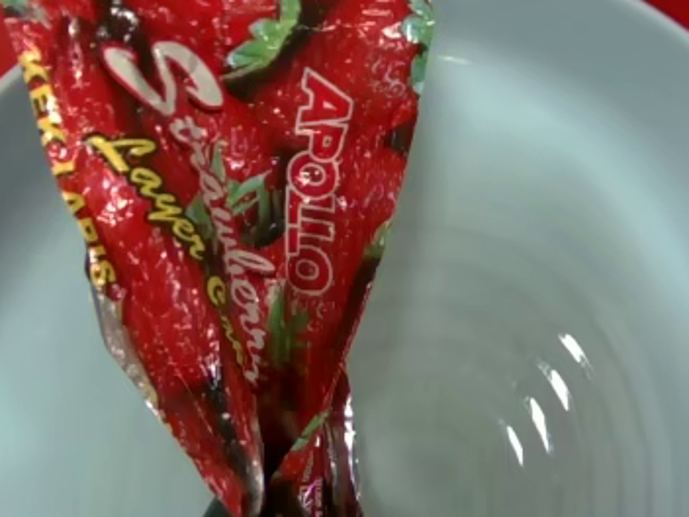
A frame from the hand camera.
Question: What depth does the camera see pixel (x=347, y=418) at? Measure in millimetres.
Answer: About 110 millimetres

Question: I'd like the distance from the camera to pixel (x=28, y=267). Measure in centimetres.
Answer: About 9.3 centimetres

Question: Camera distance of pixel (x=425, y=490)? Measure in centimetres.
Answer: About 11.5 centimetres

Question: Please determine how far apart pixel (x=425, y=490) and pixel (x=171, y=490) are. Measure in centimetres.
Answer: About 4.6 centimetres

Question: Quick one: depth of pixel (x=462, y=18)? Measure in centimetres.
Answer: About 11.4 centimetres

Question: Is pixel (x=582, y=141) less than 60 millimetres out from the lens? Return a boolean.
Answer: False

